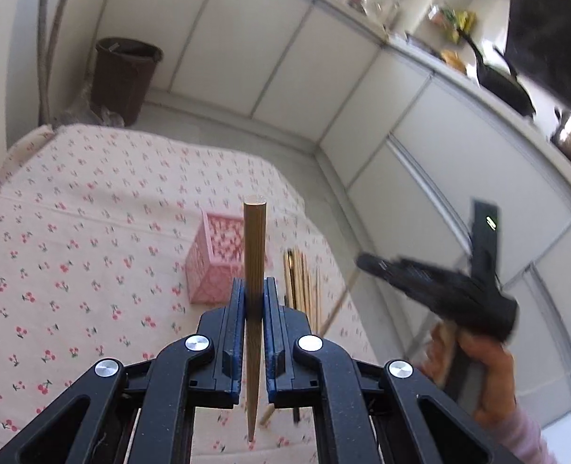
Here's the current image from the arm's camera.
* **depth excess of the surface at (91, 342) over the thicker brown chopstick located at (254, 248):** 149 millimetres
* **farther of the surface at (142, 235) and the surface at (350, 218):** The surface at (350, 218)
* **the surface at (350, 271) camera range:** 1030 millimetres
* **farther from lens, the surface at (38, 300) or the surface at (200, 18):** The surface at (200, 18)
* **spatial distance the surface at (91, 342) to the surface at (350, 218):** 1120 millimetres
